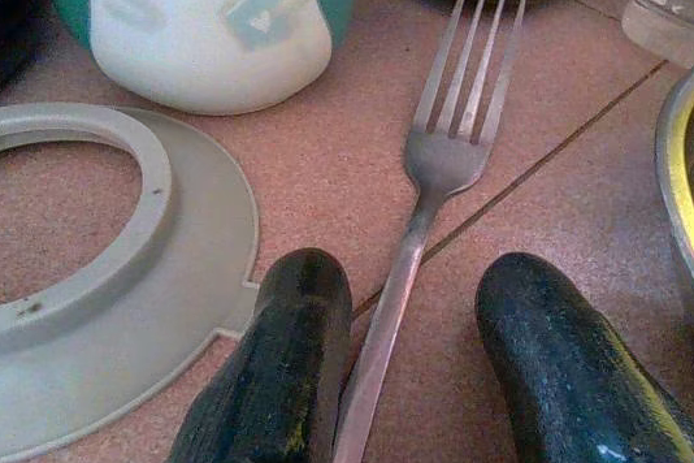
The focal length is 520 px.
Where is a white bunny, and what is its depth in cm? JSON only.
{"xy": [198, 13], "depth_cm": 10.7}
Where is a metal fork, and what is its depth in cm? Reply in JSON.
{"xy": [451, 155], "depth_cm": 14.3}
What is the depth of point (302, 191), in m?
0.133
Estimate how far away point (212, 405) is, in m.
0.065
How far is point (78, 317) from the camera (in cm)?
9.6
